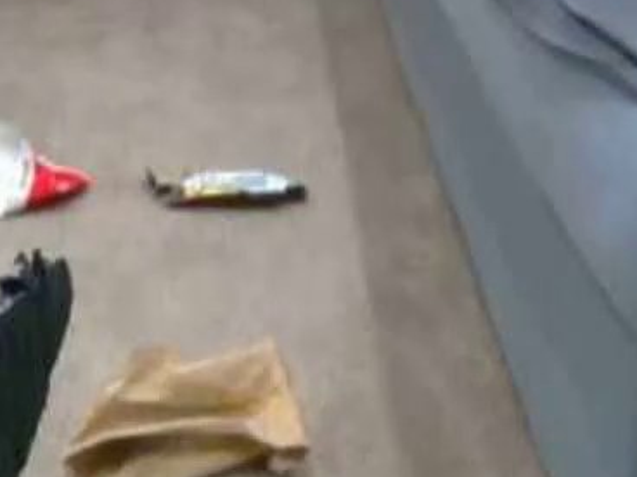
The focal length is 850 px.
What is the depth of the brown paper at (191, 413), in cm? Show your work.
Real size ≈ 17.1 cm
Edge pixels: (76, 435), (293, 395)
Apparent size = √((293 − 76)² + (435 − 395)²) = 221 px
Distance from the camera = focal length × real size ÷ apparent size = 850 × 17.1 ÷ 221 = 65.8 cm
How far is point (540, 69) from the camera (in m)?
0.638
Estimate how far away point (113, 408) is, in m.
0.652
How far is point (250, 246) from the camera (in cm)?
99.1
